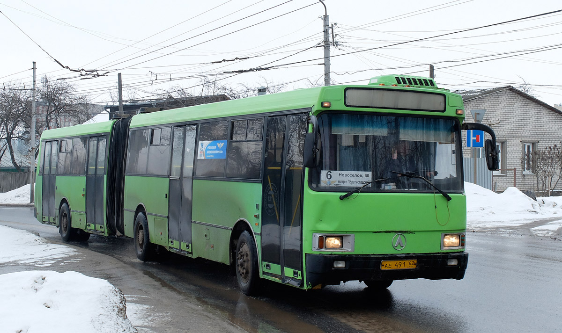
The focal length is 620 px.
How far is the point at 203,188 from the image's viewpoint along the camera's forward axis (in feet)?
33.5

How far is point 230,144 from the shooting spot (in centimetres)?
955

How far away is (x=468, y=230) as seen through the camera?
18047 millimetres

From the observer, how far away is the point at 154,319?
23.3 feet

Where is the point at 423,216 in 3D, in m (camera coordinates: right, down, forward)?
(1.74, 0.61, 7.57)

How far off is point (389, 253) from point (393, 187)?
0.79 metres

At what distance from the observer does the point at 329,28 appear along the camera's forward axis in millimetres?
24719

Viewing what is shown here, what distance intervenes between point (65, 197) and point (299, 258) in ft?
38.9

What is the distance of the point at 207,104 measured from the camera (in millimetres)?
10648

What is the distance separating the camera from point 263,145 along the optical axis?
8.61 m

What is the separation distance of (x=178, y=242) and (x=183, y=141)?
182 centimetres

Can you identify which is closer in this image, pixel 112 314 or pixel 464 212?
pixel 112 314

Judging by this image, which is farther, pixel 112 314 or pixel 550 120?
pixel 550 120

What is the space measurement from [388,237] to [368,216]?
37 cm

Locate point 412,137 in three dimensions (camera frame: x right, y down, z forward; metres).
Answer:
(1.63, -0.36, 7.66)

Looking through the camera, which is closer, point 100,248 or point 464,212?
point 464,212

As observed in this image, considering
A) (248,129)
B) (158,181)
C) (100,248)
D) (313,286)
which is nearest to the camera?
(313,286)

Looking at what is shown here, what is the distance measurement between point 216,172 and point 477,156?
27040mm

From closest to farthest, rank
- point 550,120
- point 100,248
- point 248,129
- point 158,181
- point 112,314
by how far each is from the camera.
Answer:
point 112,314, point 248,129, point 158,181, point 100,248, point 550,120

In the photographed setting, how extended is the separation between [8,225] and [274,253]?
60.0 feet

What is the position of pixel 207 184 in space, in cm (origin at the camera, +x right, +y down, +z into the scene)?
(-120, 29, 1010)

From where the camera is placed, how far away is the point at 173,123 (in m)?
11.7

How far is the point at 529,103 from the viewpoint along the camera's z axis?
37.2m
